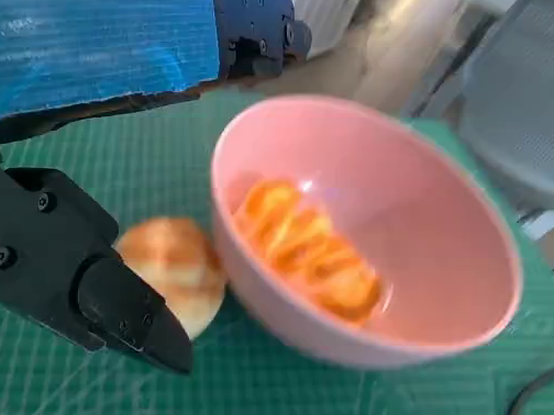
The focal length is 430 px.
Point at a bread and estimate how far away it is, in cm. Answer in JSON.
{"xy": [169, 251], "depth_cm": 26.4}
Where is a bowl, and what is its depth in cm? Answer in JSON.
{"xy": [425, 226], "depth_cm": 31.3}
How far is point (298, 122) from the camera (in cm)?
33.8
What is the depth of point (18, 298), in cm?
7.6
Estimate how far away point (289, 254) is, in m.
0.279
